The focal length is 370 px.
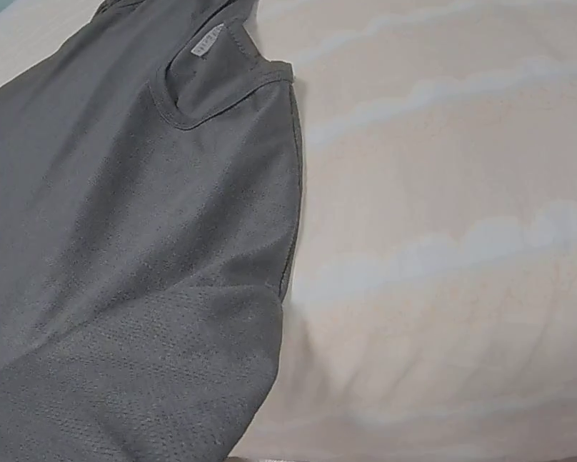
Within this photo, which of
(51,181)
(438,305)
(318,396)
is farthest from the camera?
(51,181)

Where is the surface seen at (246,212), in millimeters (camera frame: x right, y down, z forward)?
(-18, -8, 167)

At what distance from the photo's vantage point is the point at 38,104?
1.015ft

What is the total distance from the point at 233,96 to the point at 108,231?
103 mm

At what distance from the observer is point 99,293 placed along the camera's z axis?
0.518 feet

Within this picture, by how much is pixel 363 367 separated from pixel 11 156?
33.0cm

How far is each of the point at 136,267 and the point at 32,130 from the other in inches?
9.09

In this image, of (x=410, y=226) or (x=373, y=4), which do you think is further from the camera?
(x=373, y=4)

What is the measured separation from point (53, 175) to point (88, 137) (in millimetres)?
37

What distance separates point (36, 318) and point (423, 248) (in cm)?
18.5

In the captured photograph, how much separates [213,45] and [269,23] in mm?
58

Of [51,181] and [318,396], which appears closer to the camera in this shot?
[318,396]

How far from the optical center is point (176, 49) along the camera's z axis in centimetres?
25.8

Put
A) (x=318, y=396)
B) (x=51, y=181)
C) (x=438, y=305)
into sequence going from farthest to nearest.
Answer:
(x=51, y=181) → (x=318, y=396) → (x=438, y=305)

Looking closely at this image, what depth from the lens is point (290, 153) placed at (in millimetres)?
179

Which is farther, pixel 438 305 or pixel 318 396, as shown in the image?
pixel 318 396

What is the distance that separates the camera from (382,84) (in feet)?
0.635

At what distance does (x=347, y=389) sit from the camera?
0.153 metres

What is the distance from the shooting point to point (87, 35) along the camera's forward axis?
1.142ft

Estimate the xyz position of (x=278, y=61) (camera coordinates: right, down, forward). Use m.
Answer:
(-0.002, -0.100, 0.222)

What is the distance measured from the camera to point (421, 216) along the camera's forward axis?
14.8 cm

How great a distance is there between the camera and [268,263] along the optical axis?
0.151 metres

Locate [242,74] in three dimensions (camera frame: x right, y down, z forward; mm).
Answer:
(-23, -93, 221)
